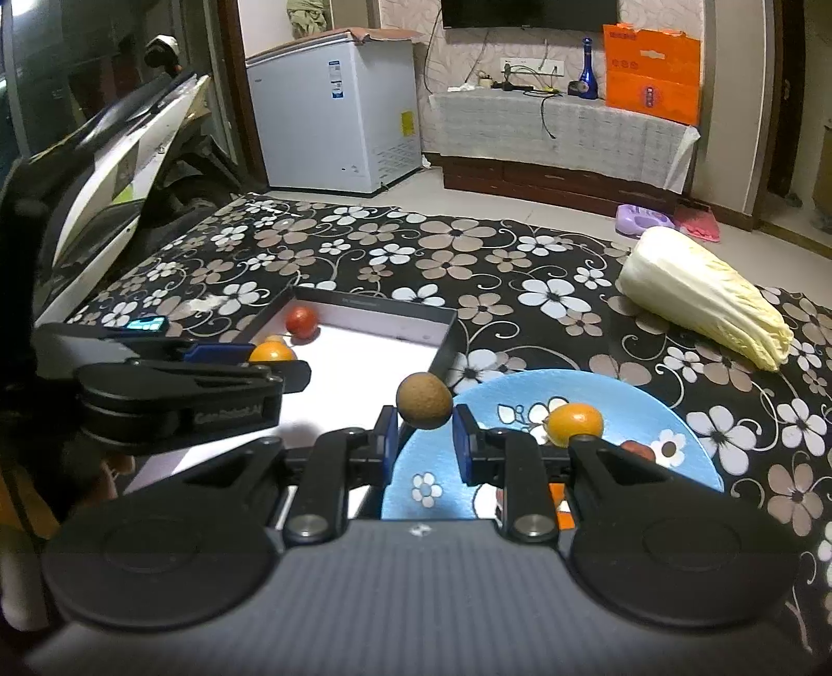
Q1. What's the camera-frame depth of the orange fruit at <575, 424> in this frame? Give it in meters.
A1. 0.227 meters

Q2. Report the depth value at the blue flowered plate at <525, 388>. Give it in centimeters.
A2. 26.4 centimeters

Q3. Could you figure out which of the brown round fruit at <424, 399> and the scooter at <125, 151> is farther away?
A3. the scooter

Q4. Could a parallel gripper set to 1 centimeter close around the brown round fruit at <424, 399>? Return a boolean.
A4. false

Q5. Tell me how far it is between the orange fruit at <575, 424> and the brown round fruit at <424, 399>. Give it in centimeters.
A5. 13.2 centimeters

